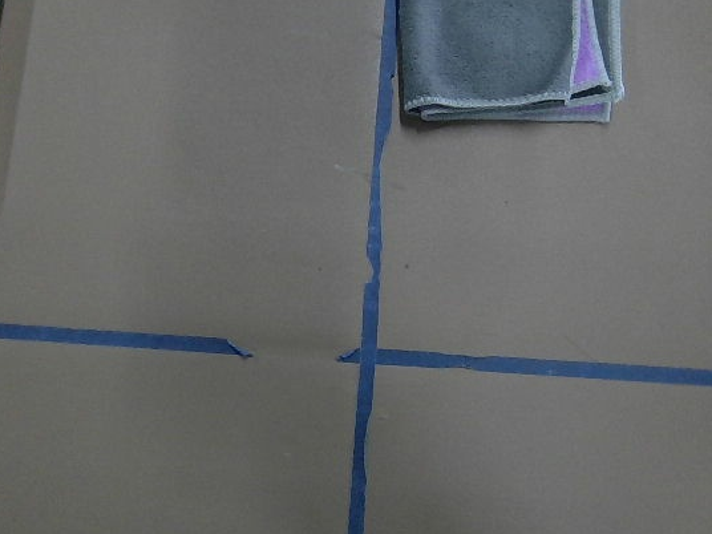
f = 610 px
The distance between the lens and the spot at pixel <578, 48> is 37.1 centimeters.
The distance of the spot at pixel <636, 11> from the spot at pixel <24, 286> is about 43.1 centimeters.
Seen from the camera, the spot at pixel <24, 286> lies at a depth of 39.9 centimeters.
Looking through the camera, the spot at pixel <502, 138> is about 38.8 centimeters away.
